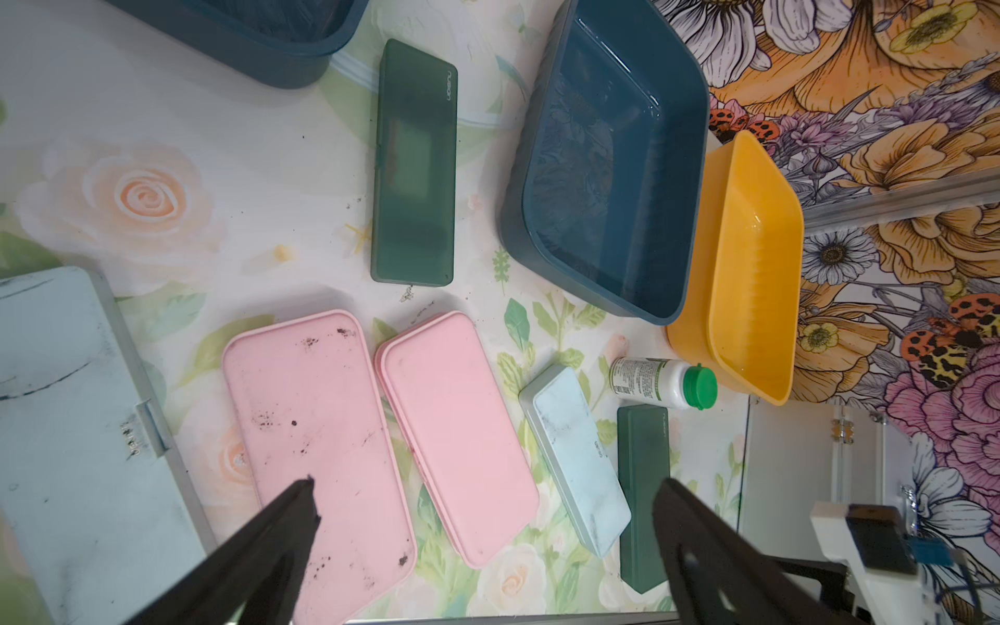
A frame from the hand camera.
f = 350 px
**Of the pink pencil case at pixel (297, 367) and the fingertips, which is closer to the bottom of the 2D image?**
the fingertips

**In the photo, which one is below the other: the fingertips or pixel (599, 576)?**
pixel (599, 576)

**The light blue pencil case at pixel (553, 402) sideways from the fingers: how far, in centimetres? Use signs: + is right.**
+6.5

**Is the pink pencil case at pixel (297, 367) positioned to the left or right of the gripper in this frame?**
left

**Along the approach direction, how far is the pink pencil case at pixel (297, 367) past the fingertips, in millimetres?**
130

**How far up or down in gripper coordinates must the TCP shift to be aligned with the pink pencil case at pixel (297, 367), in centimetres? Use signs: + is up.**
-5.5

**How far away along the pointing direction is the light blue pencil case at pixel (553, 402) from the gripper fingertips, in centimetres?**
21.1

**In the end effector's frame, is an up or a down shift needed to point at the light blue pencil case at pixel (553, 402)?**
down

